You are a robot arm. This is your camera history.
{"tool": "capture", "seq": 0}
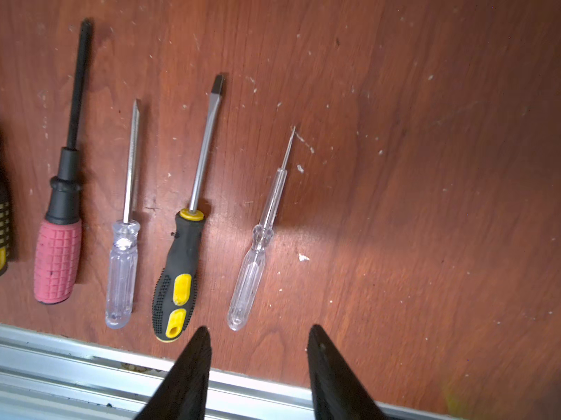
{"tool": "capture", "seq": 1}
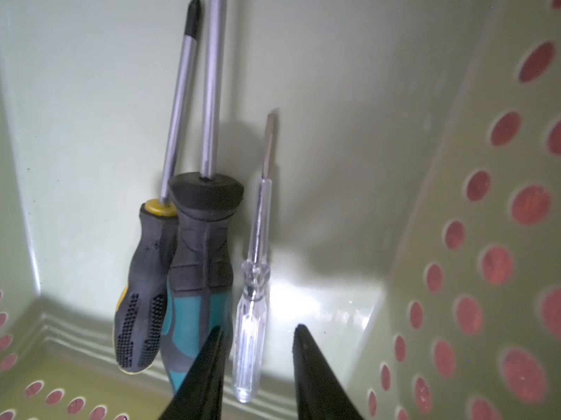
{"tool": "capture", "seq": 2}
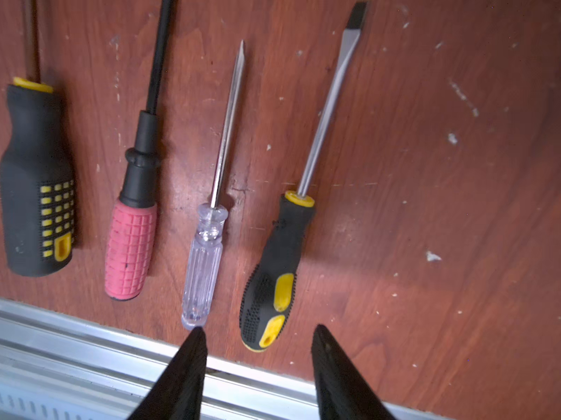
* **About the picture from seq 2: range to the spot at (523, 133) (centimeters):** 10.8
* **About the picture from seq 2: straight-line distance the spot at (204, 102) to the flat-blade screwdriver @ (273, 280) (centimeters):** 8.5
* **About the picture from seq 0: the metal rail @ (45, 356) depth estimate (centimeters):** 17.8
